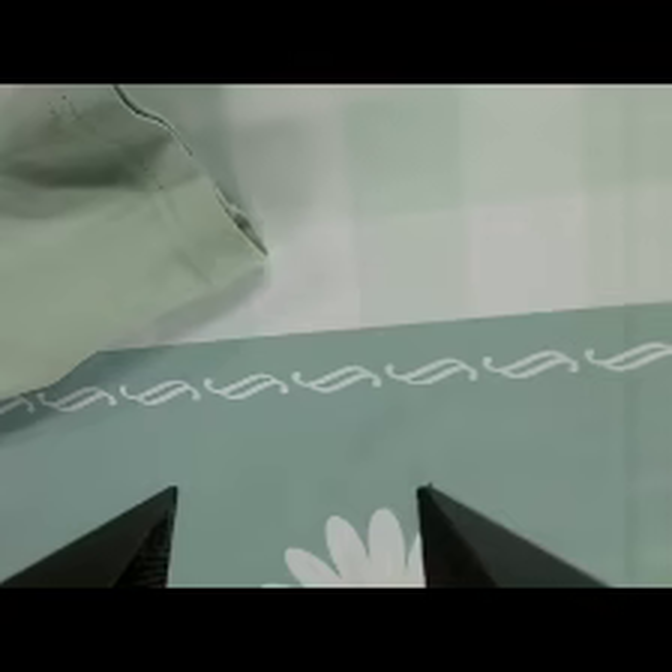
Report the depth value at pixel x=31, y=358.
Maybe 28 centimetres.
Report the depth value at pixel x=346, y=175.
Maybe 25 centimetres.
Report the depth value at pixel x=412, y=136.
Maybe 24 centimetres.
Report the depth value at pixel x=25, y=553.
Maybe 30 centimetres.
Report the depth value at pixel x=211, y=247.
Maybe 26 centimetres.
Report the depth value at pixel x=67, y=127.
Maybe 25 centimetres.
